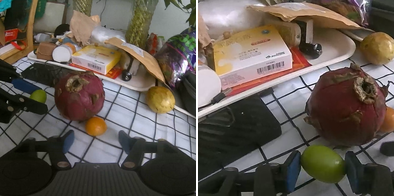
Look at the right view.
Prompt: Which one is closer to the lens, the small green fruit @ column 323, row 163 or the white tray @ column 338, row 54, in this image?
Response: The small green fruit

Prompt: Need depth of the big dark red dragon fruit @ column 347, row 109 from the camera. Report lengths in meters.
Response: Approximately 0.157 meters

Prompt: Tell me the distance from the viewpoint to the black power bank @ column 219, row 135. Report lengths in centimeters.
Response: Approximately 20.5 centimeters

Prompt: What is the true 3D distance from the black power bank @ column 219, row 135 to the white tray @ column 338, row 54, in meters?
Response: Approximately 0.221 meters

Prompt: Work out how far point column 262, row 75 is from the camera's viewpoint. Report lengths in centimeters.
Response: Approximately 27.5 centimeters

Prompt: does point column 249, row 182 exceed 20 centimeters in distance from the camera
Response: No

